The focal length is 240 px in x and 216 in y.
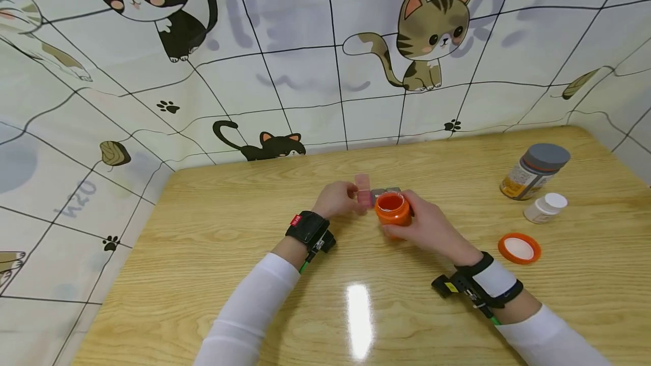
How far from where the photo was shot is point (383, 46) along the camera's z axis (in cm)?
37.7

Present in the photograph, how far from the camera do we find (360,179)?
1.572 ft

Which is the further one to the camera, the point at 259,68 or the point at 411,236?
the point at 259,68

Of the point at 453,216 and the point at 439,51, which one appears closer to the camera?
the point at 439,51

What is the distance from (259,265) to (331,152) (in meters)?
0.366

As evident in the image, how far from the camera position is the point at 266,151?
60.6 centimetres

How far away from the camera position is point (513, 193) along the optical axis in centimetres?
43.3

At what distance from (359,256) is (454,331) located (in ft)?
0.568

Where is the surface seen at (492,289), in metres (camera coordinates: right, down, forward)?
(0.197, 0.136, 0.280)

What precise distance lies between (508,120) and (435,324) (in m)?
0.462

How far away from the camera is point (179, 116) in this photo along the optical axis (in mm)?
474

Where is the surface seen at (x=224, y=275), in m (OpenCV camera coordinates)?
(-0.181, 0.190, 0.451)

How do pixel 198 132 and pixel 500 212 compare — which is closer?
pixel 500 212

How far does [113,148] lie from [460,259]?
2.154 ft

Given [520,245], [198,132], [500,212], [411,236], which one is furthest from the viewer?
[198,132]

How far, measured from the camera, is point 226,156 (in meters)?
0.626

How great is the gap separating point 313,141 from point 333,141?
4.7 centimetres

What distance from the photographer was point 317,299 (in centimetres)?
39.3

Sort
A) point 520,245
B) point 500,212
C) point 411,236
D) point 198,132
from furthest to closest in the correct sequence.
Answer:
1. point 198,132
2. point 500,212
3. point 520,245
4. point 411,236

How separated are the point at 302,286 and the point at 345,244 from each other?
0.110 metres

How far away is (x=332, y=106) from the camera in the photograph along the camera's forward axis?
1.593 feet

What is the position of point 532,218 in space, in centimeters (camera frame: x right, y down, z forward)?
(35.6, 6.4, 40.7)

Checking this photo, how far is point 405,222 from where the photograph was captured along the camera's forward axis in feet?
1.228
